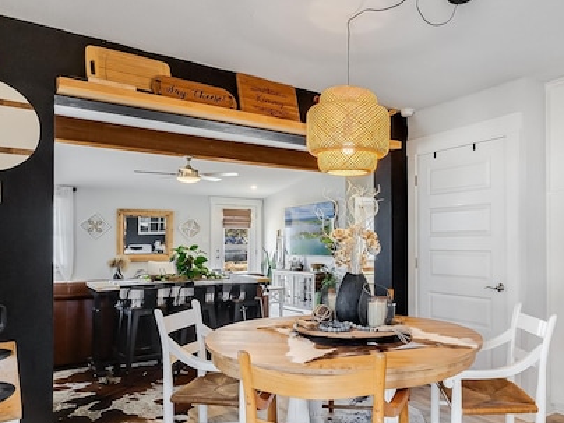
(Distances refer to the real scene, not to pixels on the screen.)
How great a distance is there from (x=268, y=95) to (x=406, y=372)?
240cm

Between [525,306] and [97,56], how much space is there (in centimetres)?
316

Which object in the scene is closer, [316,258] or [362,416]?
[362,416]

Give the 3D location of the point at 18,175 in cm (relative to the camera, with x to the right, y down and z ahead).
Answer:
(-137, -19, 272)

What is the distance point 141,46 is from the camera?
119 inches

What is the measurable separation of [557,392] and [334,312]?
200cm

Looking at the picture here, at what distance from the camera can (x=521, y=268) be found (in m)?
3.13

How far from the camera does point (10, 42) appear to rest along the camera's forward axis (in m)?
2.72

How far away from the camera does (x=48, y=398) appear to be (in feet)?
9.05

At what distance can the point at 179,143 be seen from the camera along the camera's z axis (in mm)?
5217

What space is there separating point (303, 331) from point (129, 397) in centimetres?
219

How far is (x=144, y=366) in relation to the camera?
4.64 metres

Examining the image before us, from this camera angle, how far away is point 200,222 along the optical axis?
31.2ft

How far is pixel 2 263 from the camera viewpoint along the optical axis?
105 inches

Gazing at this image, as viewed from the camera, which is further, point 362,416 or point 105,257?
point 105,257

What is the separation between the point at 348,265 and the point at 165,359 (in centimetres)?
98

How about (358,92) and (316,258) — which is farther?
(316,258)

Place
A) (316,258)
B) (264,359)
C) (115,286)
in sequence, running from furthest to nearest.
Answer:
1. (316,258)
2. (115,286)
3. (264,359)

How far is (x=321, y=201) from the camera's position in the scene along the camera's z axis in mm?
8083

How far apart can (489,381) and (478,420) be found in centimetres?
88

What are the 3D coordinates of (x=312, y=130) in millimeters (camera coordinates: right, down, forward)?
(153, -393, 2302)

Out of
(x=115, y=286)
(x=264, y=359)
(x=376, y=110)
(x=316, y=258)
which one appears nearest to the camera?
(x=264, y=359)

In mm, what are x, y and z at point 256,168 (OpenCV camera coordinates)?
(-378, -687, 7650)
